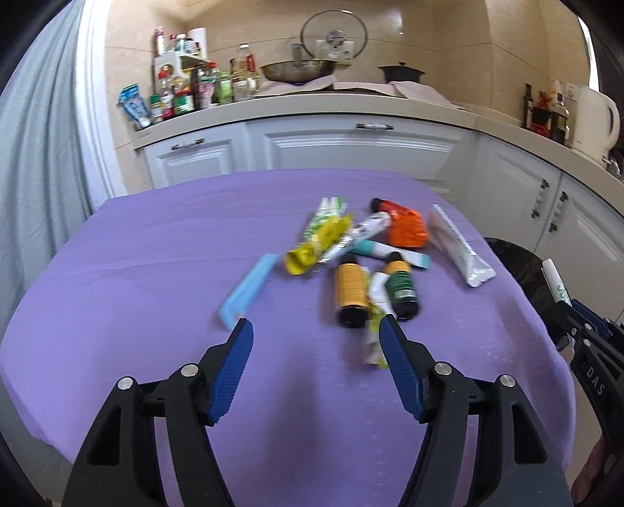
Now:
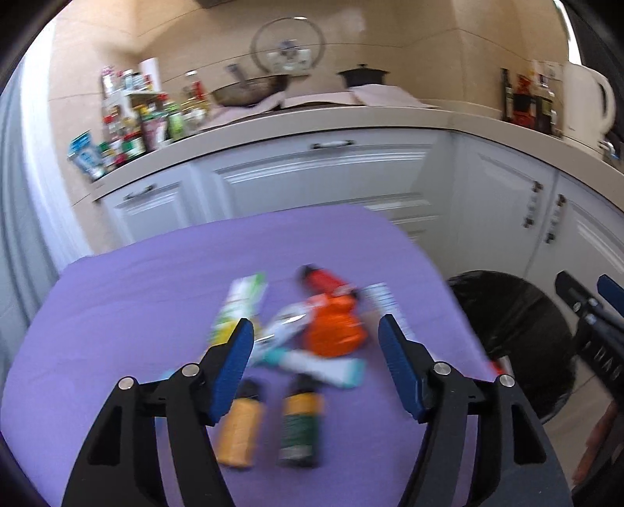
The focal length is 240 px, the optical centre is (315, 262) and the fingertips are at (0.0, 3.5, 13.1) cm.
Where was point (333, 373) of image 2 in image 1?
[410, 258]
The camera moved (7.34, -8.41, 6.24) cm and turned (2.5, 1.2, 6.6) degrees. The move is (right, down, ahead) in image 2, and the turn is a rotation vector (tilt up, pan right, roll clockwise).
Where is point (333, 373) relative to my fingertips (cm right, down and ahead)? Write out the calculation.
In image 1: (410, 258)
Lens distortion: too large to triangulate
Depth ≈ 16.4 cm
Right of the camera ≈ 1.3 cm
Down from the camera ≈ 8.2 cm
Offset = (right, down, depth) - fingertips = (1.3, 8.2, 16.4) - (0.0, 3.5, 13.1) = (1.3, 4.7, 3.3) cm
Is that point where the fingertips would close? no
